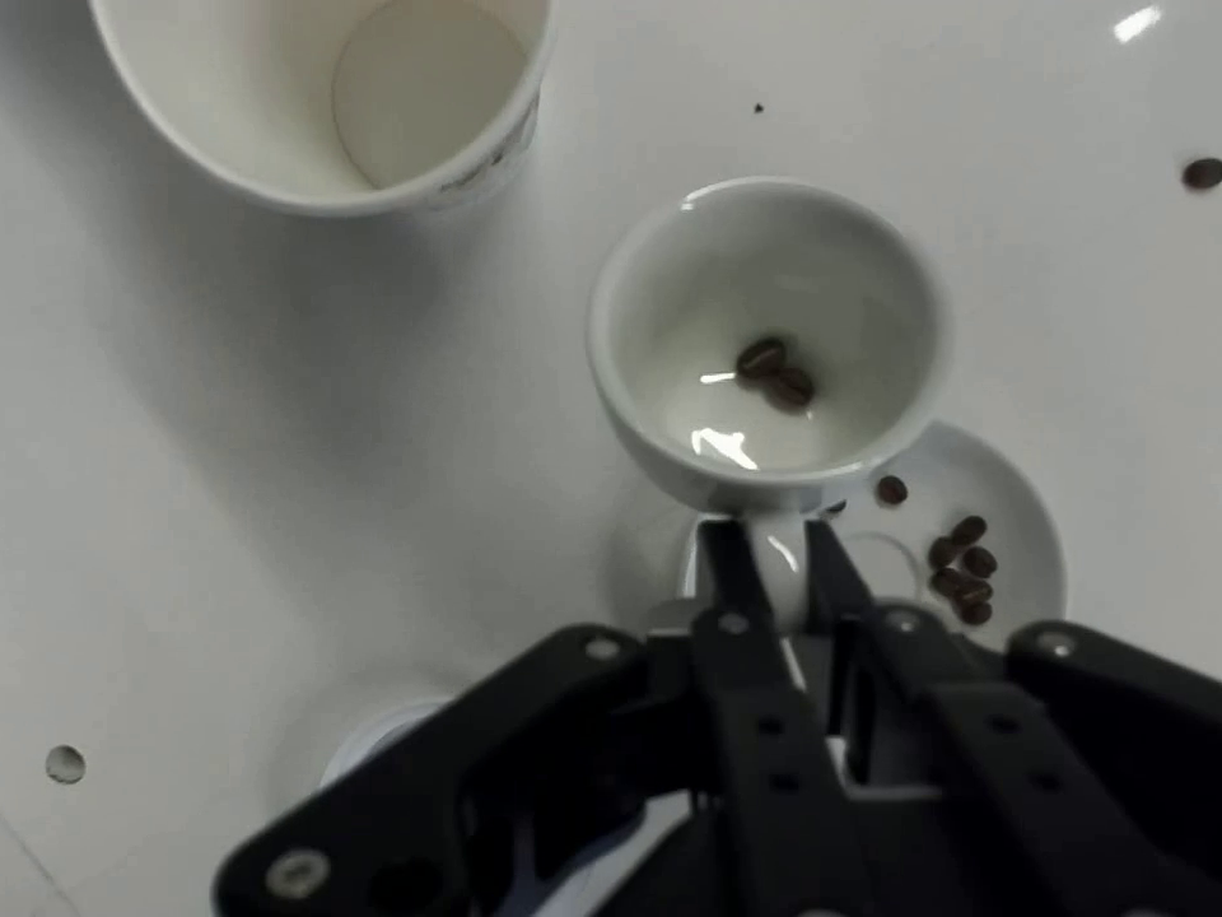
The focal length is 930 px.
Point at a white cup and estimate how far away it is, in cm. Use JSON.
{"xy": [763, 259], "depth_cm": 18.2}
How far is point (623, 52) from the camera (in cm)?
28.4
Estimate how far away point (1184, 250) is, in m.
0.289
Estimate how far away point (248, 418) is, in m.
0.302
